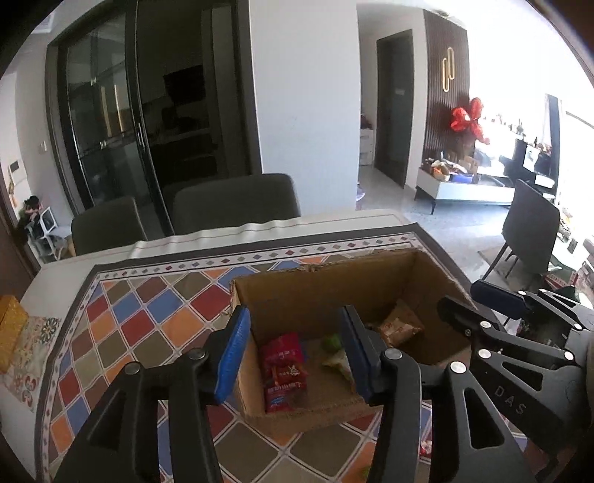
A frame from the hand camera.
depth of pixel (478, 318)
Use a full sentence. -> Relative to the camera, pixel (478, 318) sits at a depth of 10 centimeters.
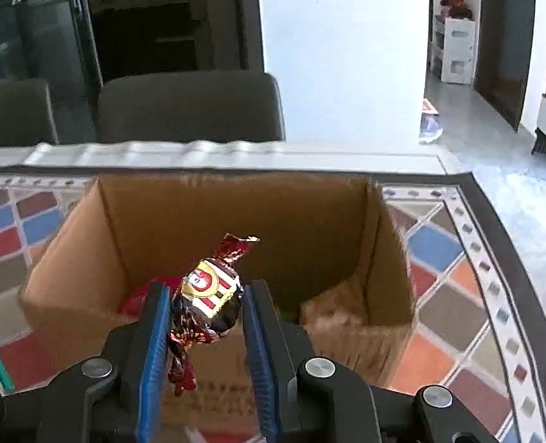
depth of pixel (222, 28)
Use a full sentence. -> Relative to the camera, pixel (222, 28) sits at a depth of 141 centimeters.
